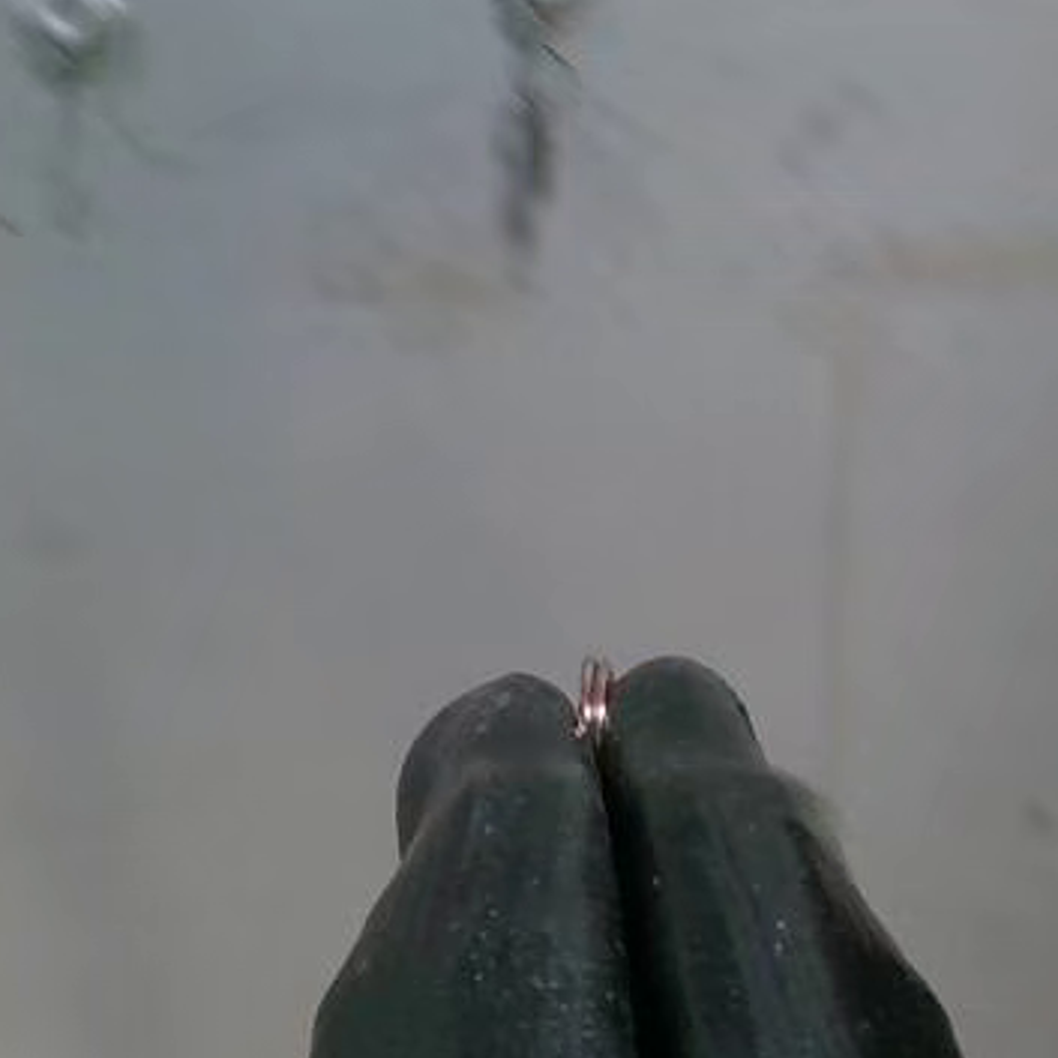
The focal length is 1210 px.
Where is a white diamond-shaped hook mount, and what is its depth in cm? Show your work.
Position in the image: (70, 16)
Edge pixels: (13, 19), (124, 19)
Apparent span = 124 - 13 = 111 px
Physical span ~ 5.5 cm
Depth = focal length * physical span / apparent span = 1210 * 5.5 / 111 = 60.0 cm
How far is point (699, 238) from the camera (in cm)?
61.8
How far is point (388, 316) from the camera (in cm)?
65.1
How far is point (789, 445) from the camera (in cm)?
66.1
